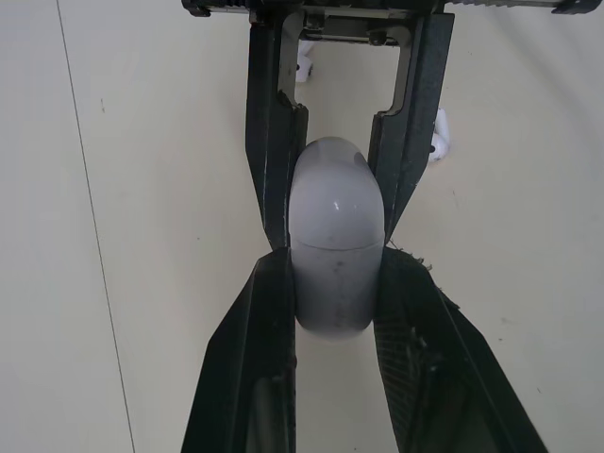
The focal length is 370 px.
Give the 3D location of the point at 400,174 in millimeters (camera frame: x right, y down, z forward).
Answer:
(25, -14, 102)

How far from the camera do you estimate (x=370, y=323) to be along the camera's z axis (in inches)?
3.42

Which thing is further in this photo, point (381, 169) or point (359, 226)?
point (381, 169)

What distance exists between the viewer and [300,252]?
8.0 cm

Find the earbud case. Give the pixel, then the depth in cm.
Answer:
(336, 202), 7.6 cm

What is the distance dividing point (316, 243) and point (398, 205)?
0.038m

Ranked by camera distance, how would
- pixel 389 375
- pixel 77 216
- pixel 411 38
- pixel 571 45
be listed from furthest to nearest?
pixel 77 216 > pixel 571 45 > pixel 411 38 > pixel 389 375

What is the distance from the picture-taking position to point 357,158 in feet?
0.286

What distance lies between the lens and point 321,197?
7.7cm

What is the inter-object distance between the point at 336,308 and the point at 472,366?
3.0 cm

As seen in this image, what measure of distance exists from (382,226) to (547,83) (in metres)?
0.177

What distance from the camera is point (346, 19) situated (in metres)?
0.109

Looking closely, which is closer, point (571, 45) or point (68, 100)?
point (571, 45)

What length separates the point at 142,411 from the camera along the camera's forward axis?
0.217 meters

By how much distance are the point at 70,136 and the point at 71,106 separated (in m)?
0.027

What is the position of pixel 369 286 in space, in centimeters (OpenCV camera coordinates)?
(1.3, 1.3, 8.1)

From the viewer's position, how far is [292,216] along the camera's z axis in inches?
3.23

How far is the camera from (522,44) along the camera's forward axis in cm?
20.3
